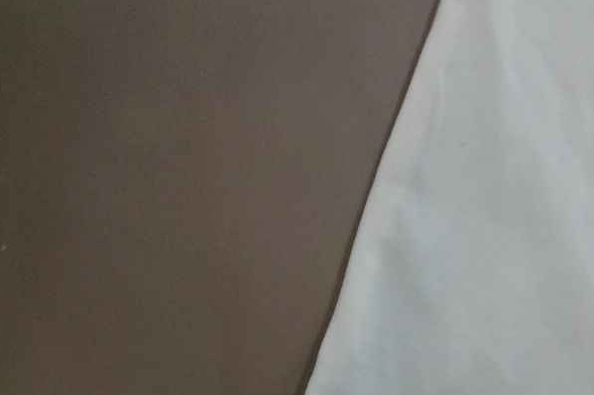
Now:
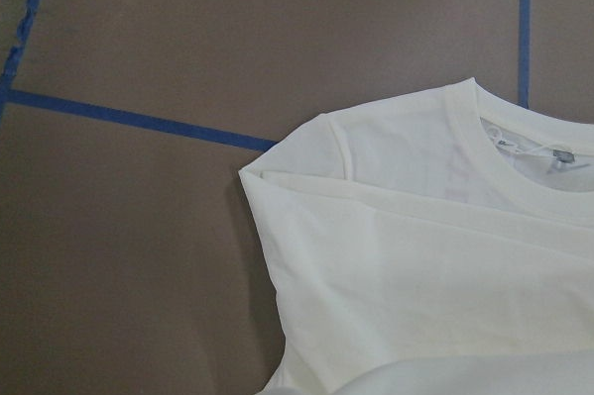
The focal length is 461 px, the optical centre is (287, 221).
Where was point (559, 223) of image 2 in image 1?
out of view
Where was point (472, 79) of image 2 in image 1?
out of view
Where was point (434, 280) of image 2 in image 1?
out of view
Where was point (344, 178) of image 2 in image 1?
out of view
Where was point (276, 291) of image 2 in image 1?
out of view
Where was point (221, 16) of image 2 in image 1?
out of view
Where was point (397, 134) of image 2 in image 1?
out of view
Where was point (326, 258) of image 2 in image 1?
out of view
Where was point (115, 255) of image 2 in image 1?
out of view
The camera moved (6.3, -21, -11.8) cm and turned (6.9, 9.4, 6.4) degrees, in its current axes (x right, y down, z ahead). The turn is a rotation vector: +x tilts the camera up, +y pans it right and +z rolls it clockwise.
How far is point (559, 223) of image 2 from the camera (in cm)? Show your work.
Same point in image 1: out of view, so can't triangulate
Estimated depth ≈ 36.1 cm
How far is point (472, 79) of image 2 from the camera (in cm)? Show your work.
Same point in image 1: out of view, so can't triangulate
Estimated depth ≈ 37.9 cm
